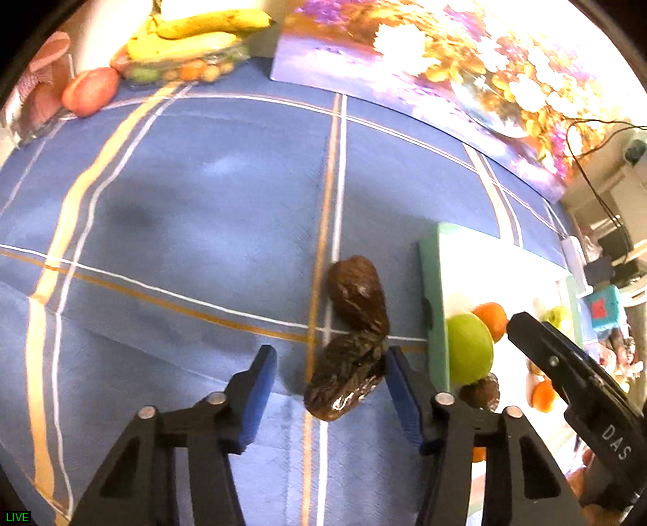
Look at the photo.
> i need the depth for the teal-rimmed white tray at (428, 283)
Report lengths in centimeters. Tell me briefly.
It's about 17.2 cm away.
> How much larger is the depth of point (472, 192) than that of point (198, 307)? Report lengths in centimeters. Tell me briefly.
It's 10.5 cm deeper.
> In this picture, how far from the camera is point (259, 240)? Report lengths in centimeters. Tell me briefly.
I'd say 15.9 cm.
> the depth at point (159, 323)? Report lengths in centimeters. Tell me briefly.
It's about 12.5 cm away.
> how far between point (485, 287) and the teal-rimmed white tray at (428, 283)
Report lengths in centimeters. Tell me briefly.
roughly 8.1 cm
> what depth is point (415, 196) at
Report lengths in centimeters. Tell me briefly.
Estimated at 21.1 cm.
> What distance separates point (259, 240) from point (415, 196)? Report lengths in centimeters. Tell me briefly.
It comes to 14.7 cm.
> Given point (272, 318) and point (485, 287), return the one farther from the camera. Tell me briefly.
Point (485, 287) is further away.
